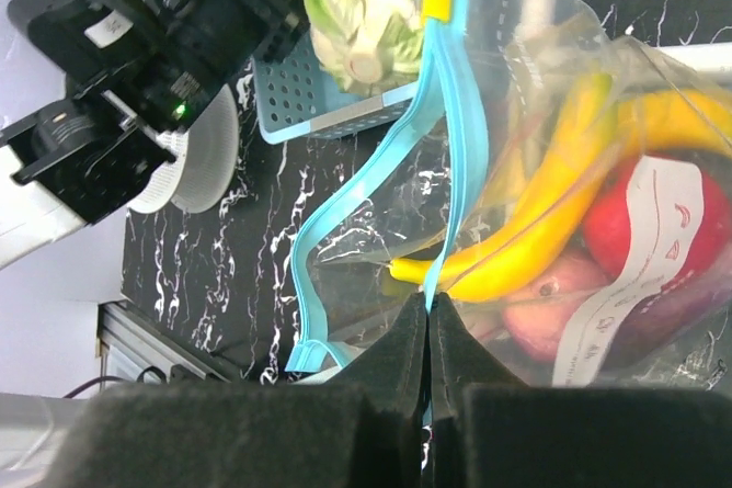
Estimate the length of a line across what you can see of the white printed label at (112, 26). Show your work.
Physical size ≈ 2.5 cm
Edge pixels: (92, 41), (126, 17)
Size in the image = √((126 - 92)² + (41 - 17)²) = 42 px
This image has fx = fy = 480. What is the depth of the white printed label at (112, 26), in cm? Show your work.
Distance from the camera = focal length × physical size / size in the image = 480 × 2.5 / 42 = 28.6 cm
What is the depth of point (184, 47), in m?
0.339
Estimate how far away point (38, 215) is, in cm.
31.7
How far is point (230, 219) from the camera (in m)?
0.603
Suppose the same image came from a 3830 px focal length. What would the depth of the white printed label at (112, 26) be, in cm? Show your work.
Distance from the camera = focal length × physical size / size in the image = 3830 × 2.5 / 42 = 228.0 cm
